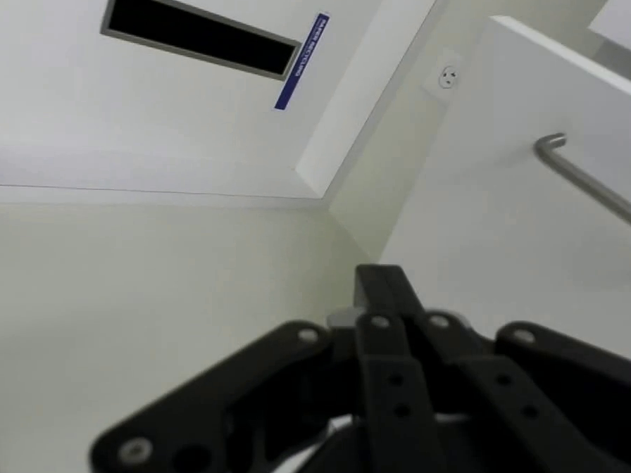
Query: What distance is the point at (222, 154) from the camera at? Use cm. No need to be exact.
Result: 96 cm
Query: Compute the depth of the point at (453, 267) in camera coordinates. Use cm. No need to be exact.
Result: 56 cm
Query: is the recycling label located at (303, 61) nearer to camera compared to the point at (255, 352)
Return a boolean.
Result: false
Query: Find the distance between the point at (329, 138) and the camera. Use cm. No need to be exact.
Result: 102 cm
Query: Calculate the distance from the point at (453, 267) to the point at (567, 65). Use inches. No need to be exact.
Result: 9 in
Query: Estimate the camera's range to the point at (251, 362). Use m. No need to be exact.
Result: 0.11 m
